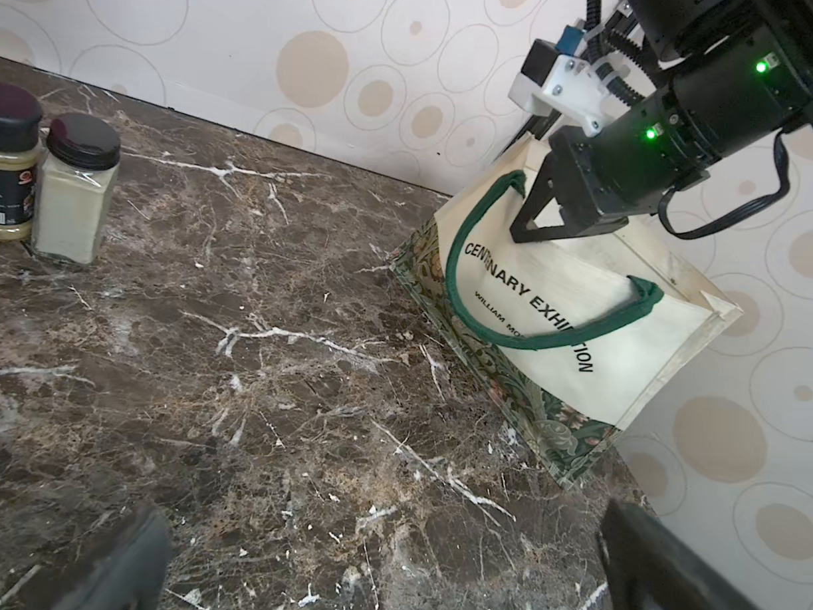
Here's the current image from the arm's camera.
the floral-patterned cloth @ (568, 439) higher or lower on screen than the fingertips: higher
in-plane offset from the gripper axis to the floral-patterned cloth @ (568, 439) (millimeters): right 196 and down 267
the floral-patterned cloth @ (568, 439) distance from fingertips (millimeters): 437
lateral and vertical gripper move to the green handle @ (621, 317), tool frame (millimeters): right 195 and down 104
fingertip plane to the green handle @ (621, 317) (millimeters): 248
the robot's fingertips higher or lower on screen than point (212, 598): higher
